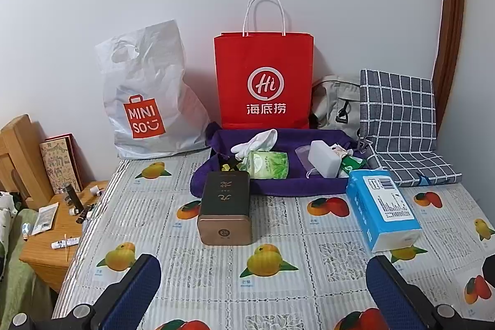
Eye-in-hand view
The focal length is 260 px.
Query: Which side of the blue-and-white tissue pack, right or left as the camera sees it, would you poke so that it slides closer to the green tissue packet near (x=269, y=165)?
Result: Right.
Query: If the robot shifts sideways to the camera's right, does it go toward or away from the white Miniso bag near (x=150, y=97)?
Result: Away from.
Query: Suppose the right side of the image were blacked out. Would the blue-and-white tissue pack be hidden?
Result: Yes.
